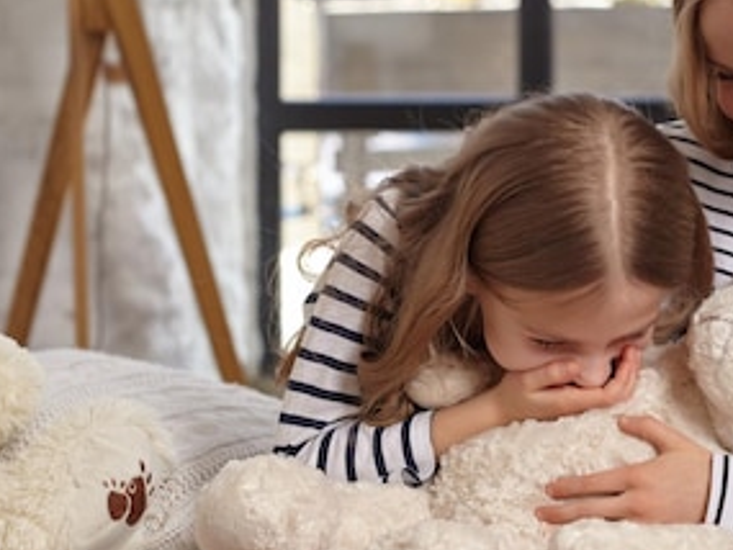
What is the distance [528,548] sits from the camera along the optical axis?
176 centimetres

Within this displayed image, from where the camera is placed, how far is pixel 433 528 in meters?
1.59

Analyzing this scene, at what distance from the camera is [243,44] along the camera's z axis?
4794 millimetres

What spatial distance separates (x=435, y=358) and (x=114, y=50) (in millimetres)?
2517

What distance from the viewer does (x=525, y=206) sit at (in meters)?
1.81

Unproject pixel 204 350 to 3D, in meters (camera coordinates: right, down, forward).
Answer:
(-0.33, 0.15, 4.60)

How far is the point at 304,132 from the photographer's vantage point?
483 centimetres

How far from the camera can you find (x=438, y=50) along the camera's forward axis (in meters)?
4.84

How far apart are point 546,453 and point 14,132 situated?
2.69 metres

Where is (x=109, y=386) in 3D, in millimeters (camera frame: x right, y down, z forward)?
(-273, 119, 2436)

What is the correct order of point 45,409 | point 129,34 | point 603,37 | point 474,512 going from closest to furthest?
1. point 474,512
2. point 45,409
3. point 129,34
4. point 603,37

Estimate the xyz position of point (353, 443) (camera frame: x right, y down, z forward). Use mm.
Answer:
(-11, 139, 1877)

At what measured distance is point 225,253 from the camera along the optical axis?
4.68 metres

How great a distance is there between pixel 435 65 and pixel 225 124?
0.49 meters

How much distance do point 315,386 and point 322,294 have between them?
0.28 ft

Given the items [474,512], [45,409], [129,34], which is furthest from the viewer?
[129,34]

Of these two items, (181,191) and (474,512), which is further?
(181,191)

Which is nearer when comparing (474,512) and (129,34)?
(474,512)

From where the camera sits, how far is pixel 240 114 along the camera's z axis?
4773mm

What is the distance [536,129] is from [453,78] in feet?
9.85

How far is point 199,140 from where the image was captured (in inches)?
181

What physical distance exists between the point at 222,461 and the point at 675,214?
0.64m

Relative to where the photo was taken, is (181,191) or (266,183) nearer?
(181,191)
